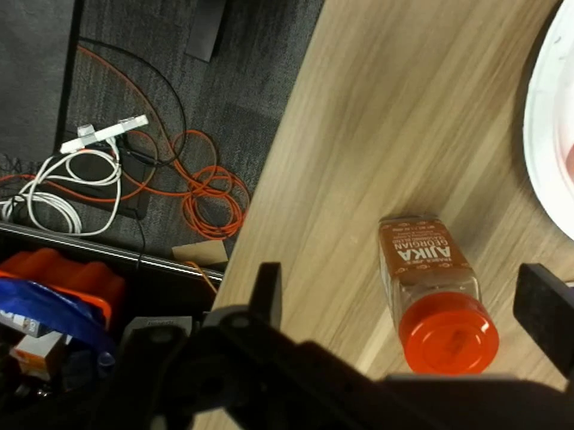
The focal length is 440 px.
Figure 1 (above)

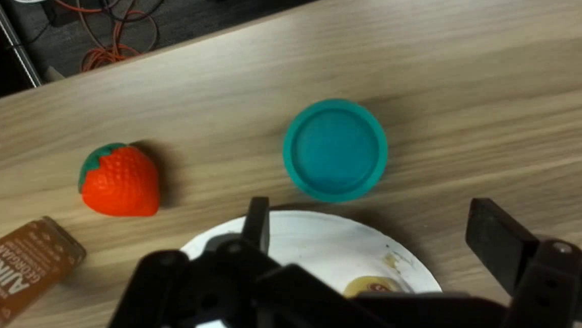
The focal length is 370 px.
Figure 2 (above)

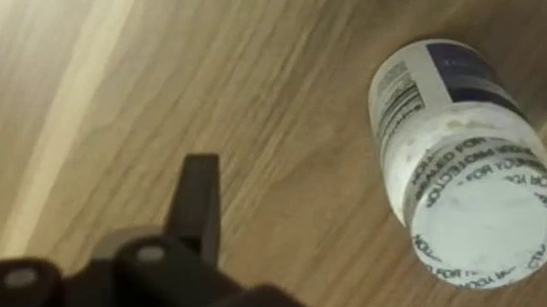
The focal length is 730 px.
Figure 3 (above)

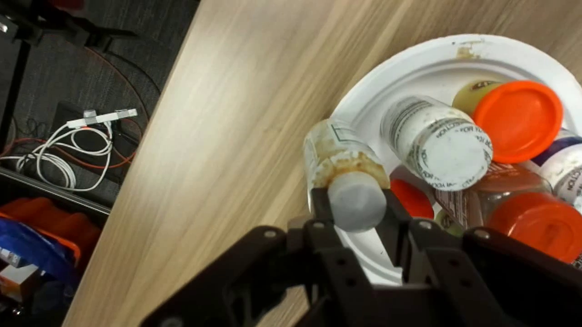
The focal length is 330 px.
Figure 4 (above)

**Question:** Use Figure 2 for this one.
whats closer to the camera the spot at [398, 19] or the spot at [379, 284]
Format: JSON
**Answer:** {"value": "spot at [398, 19]"}

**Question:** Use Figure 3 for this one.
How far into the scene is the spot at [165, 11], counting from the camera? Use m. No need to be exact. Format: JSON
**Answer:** {"value_m": 0.25}

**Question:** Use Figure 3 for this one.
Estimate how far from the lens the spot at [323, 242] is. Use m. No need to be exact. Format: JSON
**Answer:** {"value_m": 0.29}

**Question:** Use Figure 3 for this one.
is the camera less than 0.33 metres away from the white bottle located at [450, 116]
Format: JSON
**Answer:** {"value": true}

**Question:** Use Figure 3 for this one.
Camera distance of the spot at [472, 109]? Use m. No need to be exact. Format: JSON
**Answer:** {"value_m": 0.20}

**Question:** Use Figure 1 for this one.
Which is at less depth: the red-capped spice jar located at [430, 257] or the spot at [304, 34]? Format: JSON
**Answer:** {"value": "red-capped spice jar located at [430, 257]"}

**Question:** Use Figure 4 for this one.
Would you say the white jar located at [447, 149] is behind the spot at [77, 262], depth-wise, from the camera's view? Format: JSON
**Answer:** {"value": false}

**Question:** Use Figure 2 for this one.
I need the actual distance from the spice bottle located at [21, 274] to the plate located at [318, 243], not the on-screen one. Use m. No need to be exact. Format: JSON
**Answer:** {"value_m": 0.18}

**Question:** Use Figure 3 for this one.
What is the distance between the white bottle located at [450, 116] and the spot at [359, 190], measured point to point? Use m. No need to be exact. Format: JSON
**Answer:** {"value_m": 0.09}

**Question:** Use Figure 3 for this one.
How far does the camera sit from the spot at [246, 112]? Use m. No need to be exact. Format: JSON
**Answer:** {"value_m": 0.27}

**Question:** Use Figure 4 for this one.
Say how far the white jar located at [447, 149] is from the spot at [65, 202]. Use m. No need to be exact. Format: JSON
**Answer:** {"value_m": 1.59}

